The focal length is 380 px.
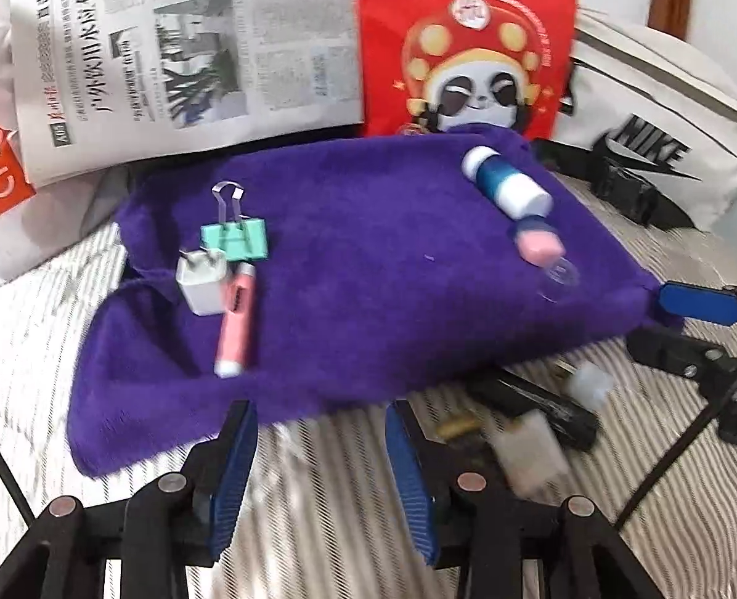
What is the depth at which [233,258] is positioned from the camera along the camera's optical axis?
0.239 metres

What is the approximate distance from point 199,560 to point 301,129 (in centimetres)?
29.3

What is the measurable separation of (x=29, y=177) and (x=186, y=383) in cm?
15.8

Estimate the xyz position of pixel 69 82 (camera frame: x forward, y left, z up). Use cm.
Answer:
(16.5, 19.6, 15.4)

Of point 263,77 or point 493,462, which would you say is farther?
point 263,77

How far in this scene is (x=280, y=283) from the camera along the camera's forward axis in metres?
0.231

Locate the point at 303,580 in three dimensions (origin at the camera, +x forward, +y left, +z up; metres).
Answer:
(0.127, 0.024, -0.119)

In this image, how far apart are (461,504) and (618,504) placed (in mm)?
154

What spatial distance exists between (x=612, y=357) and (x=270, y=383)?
0.210 metres

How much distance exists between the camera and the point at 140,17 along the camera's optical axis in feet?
0.588

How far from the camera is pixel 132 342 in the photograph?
0.164 meters

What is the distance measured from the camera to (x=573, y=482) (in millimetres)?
159

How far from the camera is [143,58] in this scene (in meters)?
0.198

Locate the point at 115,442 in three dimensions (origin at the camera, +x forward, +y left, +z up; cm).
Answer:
(14.2, 11.9, -6.8)

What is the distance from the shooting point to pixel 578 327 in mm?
193

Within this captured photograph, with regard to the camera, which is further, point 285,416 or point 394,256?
point 394,256

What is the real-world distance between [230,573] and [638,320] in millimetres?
278

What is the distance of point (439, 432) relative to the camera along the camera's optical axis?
172 millimetres

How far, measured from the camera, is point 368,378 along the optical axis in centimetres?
16.5

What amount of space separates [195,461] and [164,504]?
18 millimetres

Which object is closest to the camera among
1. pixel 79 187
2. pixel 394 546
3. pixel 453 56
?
pixel 394 546

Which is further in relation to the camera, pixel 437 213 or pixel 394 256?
pixel 437 213

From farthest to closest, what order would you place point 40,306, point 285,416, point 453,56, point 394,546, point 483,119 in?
point 483,119 > point 453,56 > point 40,306 > point 285,416 > point 394,546
